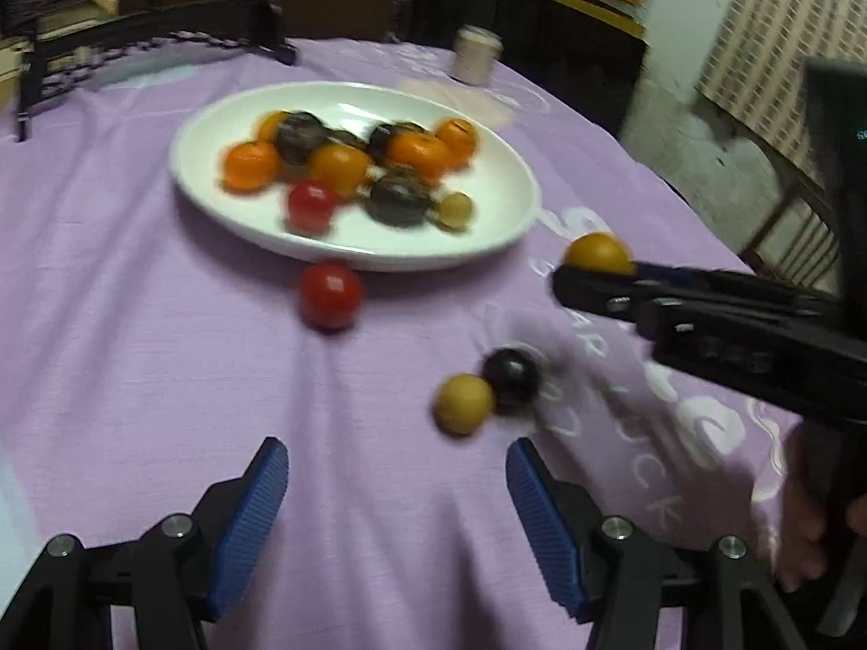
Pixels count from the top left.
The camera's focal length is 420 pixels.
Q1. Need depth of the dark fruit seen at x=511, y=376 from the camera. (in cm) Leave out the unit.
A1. 18.1

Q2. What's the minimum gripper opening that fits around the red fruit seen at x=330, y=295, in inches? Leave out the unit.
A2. 1.2

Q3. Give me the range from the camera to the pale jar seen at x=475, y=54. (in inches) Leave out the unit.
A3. 20.2

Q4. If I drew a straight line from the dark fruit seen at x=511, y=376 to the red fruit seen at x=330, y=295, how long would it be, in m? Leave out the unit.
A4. 0.087

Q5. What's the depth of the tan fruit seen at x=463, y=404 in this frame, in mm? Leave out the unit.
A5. 167

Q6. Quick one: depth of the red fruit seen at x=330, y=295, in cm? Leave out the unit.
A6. 18.6

